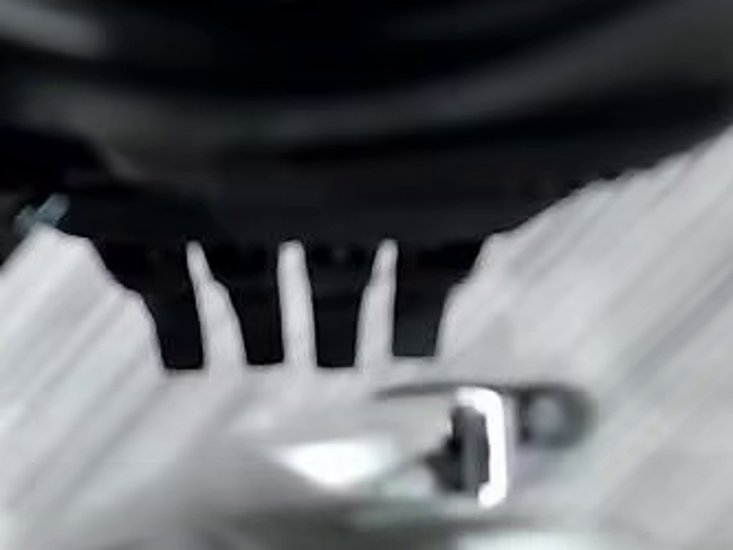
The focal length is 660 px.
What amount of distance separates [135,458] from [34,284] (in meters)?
0.217

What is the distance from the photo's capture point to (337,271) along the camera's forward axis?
104mm

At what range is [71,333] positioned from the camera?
66.9cm

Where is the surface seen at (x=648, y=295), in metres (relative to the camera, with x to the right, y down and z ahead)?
(0.262, 0.023, 0.649)

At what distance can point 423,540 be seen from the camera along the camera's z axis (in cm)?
12.9

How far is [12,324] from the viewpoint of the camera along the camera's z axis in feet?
2.240

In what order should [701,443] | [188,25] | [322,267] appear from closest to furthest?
[188,25] < [322,267] < [701,443]

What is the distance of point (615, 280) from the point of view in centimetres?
65.5

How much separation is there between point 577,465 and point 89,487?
1.600ft

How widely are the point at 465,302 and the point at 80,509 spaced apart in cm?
44.6

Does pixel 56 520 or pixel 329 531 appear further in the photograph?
pixel 56 520

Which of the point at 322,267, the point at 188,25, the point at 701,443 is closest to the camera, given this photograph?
the point at 188,25

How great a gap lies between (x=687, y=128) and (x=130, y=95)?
46mm

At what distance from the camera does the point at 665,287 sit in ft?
2.128

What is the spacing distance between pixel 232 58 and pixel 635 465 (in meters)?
0.663

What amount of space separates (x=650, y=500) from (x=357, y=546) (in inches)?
23.33

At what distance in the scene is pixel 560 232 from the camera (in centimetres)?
66.9

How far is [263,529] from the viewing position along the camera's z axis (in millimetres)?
117

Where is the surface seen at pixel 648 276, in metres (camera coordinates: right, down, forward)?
(0.262, 0.004, 0.652)

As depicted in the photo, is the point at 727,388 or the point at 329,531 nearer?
the point at 329,531

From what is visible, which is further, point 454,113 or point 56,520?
point 56,520

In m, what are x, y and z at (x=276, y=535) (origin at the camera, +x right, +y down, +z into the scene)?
(-0.017, 0.048, 0.116)

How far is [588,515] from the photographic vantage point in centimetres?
62.5
